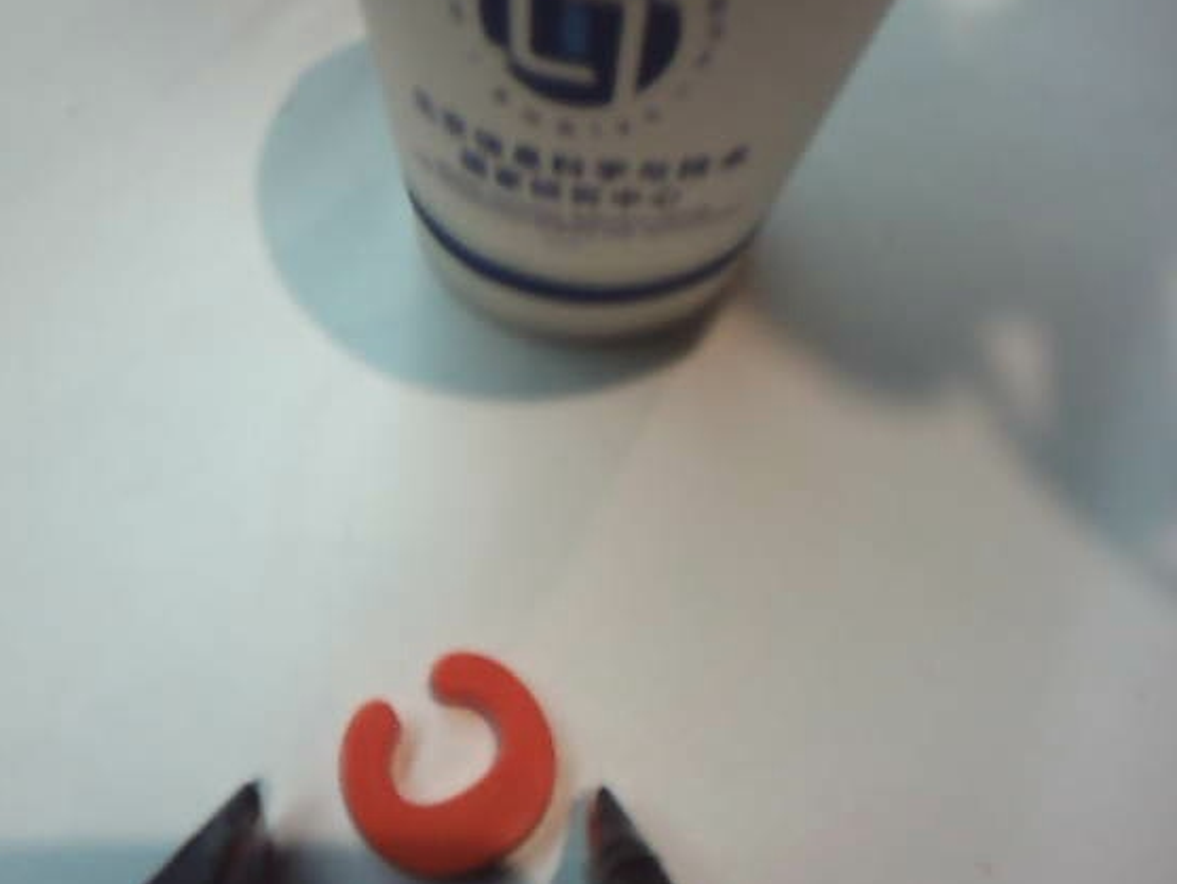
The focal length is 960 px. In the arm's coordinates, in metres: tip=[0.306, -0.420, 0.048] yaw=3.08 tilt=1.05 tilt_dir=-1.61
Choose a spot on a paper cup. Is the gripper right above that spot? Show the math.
Paper cup: pixel (607, 100)
Where the gripper would land: (432, 839)
Error right in the picture ≈ 0.018 m
Error up in the picture ≈ 0.057 m
Picture right, in the arm's axes = (cos(yaw), sin(yaw)) = (cos(3.08), sin(3.08)) = (-0.998, 0.062)
Picture up, in the arm's axes = (-sin(yaw), cos(yaw)) = (-0.062, -0.998)
Move = error right · picture right + error up · picture up = 0.018 · (-0.998, 0.062) + 0.057 · (-0.062, -0.998) = (-0.021, -0.056) m
Target = tip + move = (0.306, -0.420) + (-0.021, -0.056) = (0.285, -0.476) m
Length of the move = √((-0.021)² + (-0.056)²) = 0.060 m
Lined up (within 0.02 m)? 0.060 ≥ 0.02, so no
